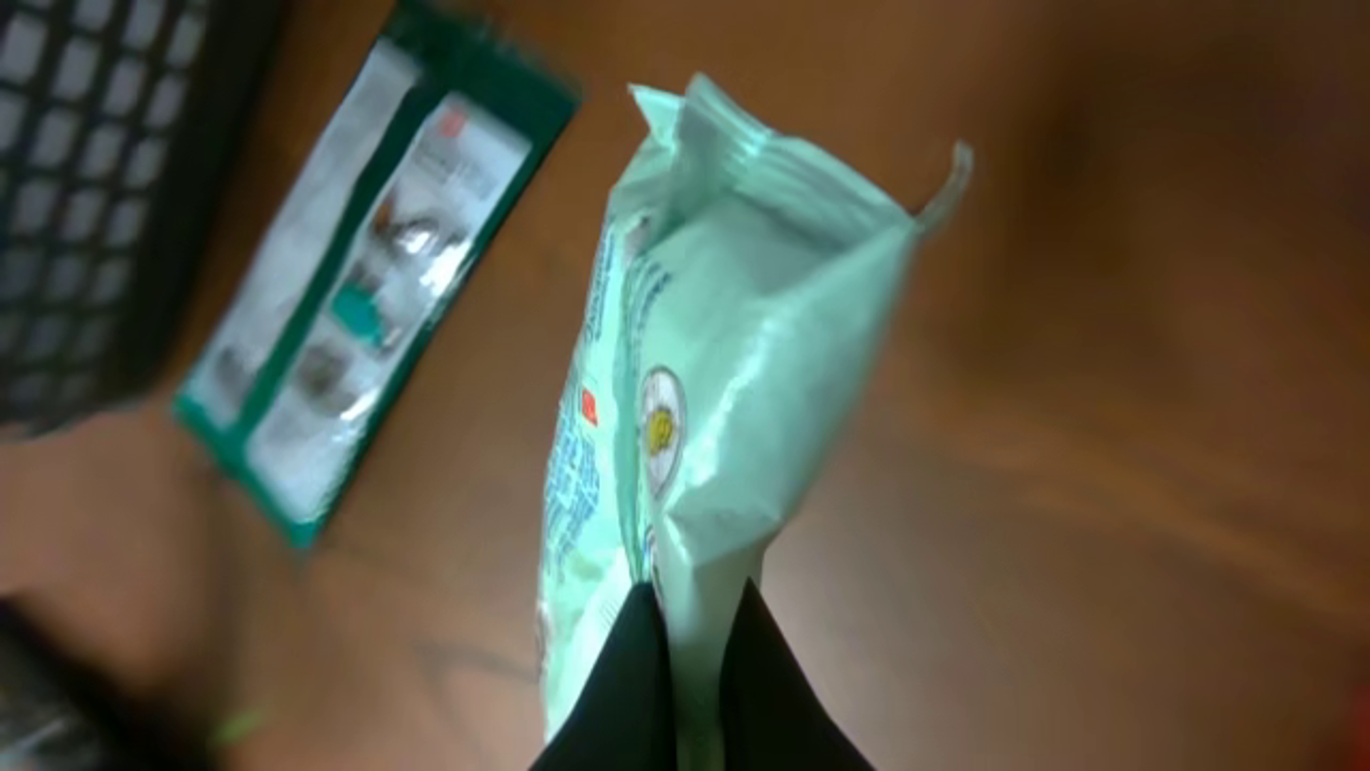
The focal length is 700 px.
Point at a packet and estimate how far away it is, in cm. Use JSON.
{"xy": [450, 118], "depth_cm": 36.6}
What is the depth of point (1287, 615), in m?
0.247
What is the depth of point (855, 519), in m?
0.301
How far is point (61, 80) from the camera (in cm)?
34.1
